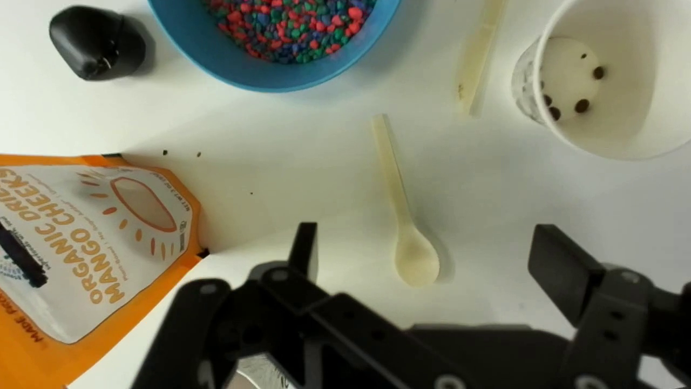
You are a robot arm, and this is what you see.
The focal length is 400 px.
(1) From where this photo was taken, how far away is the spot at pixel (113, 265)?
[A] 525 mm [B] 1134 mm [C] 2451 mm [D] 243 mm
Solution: [D] 243 mm
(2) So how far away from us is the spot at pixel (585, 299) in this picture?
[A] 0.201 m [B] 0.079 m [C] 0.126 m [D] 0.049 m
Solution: [C] 0.126 m
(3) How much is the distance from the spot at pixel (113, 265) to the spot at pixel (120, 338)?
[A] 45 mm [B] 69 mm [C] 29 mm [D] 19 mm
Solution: [A] 45 mm
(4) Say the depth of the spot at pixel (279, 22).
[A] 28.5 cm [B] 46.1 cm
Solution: [A] 28.5 cm
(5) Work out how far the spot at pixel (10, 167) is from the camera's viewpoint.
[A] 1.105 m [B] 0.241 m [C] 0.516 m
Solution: [B] 0.241 m
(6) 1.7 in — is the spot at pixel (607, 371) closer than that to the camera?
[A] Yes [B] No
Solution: [B] No
